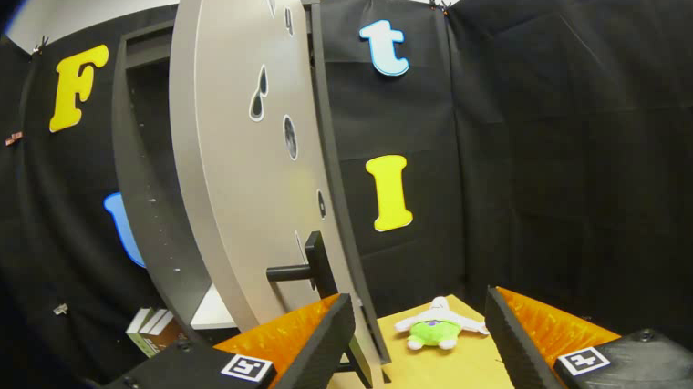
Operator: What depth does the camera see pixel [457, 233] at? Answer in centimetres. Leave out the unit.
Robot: 121.8
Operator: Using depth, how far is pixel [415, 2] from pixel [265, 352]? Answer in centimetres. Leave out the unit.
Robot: 132.7
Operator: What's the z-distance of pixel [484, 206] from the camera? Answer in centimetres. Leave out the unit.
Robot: 114.2
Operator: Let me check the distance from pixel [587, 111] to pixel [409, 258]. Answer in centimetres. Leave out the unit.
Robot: 89.2
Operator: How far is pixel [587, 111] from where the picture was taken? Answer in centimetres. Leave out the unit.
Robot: 56.9
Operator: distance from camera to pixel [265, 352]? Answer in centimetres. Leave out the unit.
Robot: 9.4
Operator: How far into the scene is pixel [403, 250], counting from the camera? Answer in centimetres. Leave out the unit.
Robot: 114.9
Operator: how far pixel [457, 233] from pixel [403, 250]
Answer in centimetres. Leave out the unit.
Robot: 26.8
